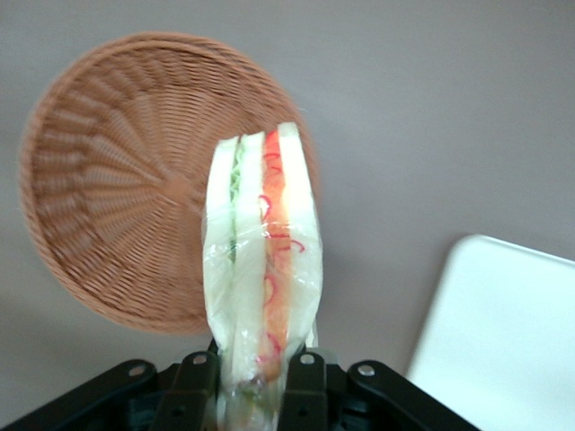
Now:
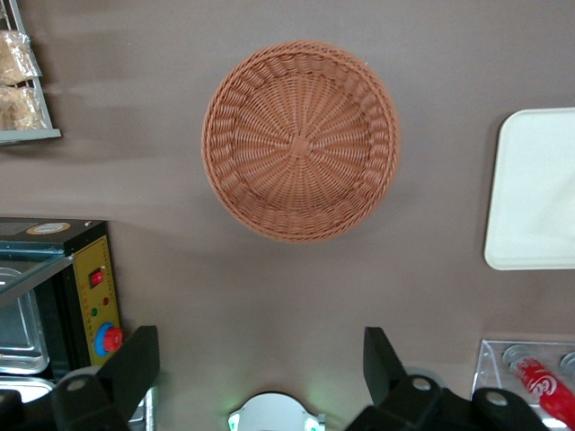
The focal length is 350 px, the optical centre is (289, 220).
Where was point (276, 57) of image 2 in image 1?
[173, 53]
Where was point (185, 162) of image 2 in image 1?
[13, 157]
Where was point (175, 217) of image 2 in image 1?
out of view
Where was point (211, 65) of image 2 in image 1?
[93, 41]
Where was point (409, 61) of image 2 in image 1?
[357, 125]
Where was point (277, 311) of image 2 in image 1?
hidden
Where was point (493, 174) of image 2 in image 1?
[431, 308]
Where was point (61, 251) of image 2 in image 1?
out of view
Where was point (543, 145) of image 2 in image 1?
[500, 288]
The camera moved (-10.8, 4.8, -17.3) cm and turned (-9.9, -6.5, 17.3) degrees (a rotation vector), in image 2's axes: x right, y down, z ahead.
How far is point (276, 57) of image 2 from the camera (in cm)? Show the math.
In image 1: (173, 53)
Lens distortion: small
Corrected for the turn = (173, 53) rotated by (9.9, 6.5, -17.3) degrees = (151, 21)
Shift in x = 151 − 276 = -125 px
Pixels from centre = 151 − 289 = -138 px
Depth = (focal length × move right − pixels from centre × move ahead) / shift = (350 × (-10.8) − (-138) × (-17.3)) / (-125) = (-3780 − 2387.4) / (-125) = -6167.4 / (-125) = 49.3 cm
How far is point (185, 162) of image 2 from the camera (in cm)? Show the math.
In image 1: (13, 157)
Lens distortion: small
Corrected for the turn = (13, 157) rotated by (9.9, 6.5, -17.3) degrees = (52, 177)
Shift in x = 52 − 185 = -133 px
Pixels from centre = 52 − 289 = -237 px
Depth = (focal length × move right − pixels from centre × move ahead) / shift = (350 × (-10.8) − (-237) × (-17.3)) / (-133) = (-3780 − 4100.1) / (-133) = -7880.1 / (-133) = 59.2 cm
